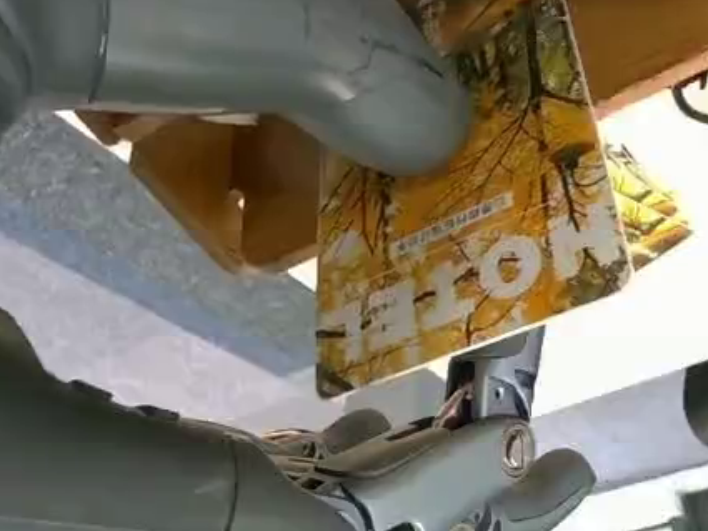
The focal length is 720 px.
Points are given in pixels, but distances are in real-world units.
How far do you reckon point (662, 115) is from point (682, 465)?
3.00 meters
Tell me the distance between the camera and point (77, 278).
1.69 meters
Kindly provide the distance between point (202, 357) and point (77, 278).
0.41 meters
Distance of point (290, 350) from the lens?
2.01 meters
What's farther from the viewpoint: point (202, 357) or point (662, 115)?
point (202, 357)
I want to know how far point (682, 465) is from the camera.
2.86 meters
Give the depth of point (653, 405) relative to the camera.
2.34 meters
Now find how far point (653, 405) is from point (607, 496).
0.92 meters
